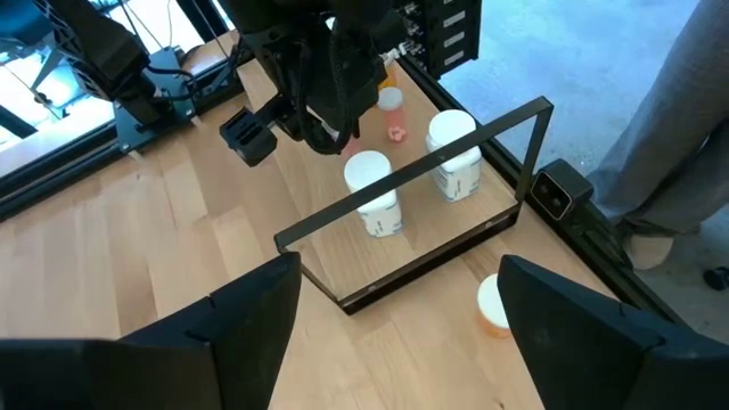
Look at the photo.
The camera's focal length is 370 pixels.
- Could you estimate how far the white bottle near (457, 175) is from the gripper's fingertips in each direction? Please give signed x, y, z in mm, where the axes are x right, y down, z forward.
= (70, -48, 220)
